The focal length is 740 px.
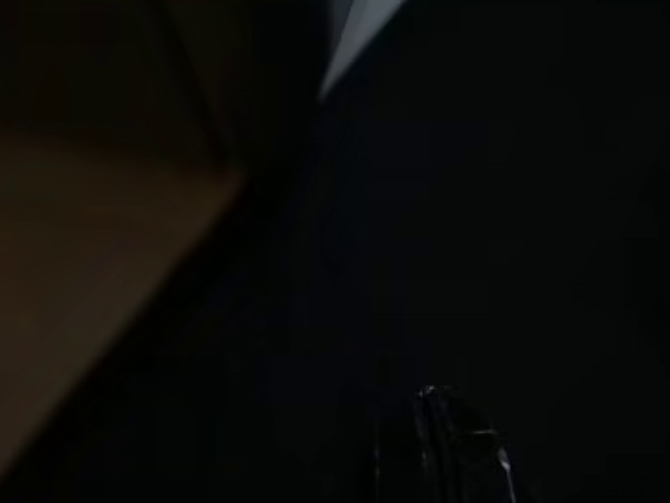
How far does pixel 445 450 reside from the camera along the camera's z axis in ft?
0.269

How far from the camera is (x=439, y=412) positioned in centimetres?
8.6

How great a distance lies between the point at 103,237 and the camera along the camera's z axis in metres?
0.785

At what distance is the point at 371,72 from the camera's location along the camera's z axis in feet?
2.697

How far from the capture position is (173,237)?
0.778m

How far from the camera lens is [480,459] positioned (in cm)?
8.1

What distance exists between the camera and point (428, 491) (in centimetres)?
7.7

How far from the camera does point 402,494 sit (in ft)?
0.256
